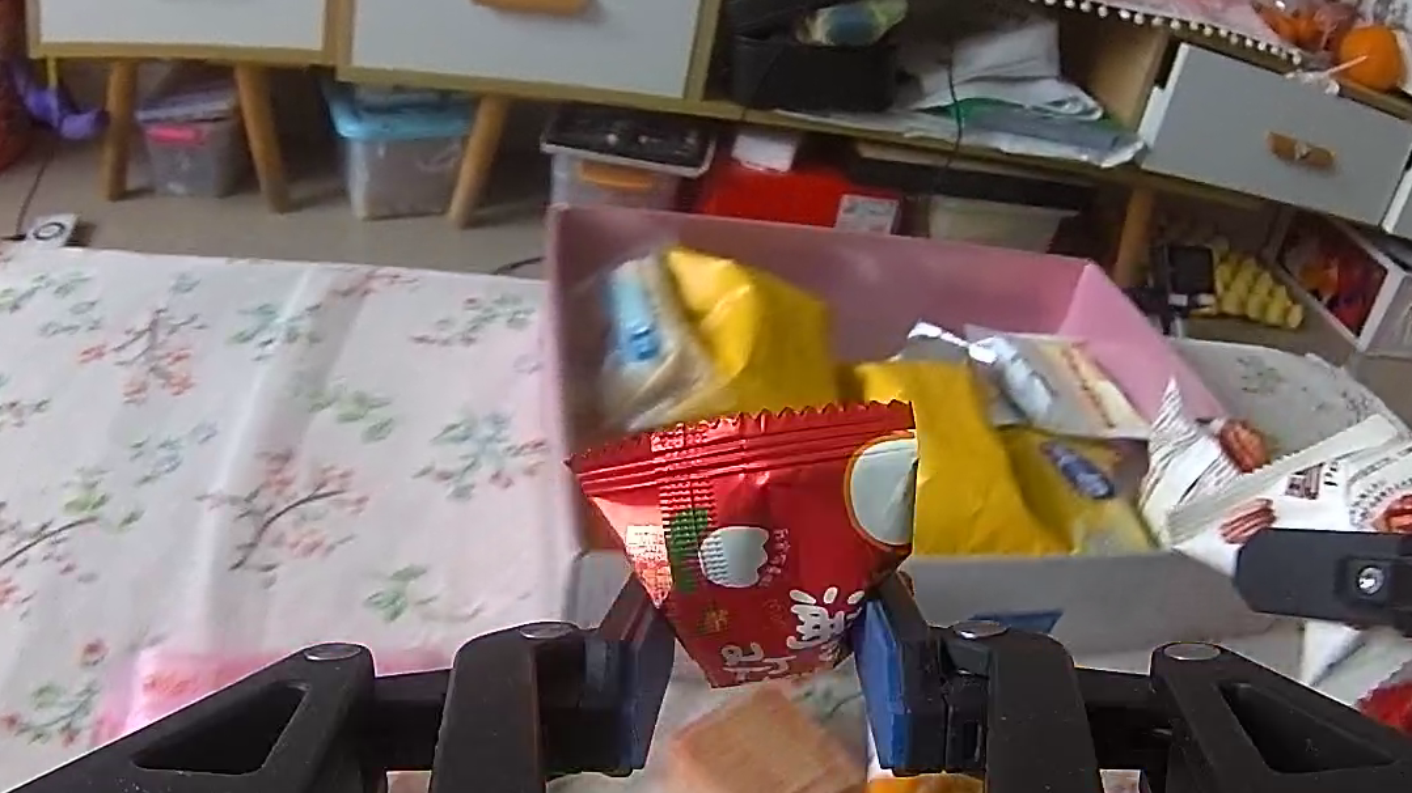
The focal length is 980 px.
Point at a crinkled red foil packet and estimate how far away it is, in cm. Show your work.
Pixel: (772, 535)
Opposite edges: (632, 565), (913, 521)
Span in pixels = √((913 - 632)² + (565 - 521)²) = 284 px
Physical span ≈ 3.8 cm
Depth = focal length × physical span / span in pixels = 980 × 3.8 / 284 = 13.1 cm
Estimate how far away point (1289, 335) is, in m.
1.353
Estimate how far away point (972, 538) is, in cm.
28.0
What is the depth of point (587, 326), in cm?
32.7
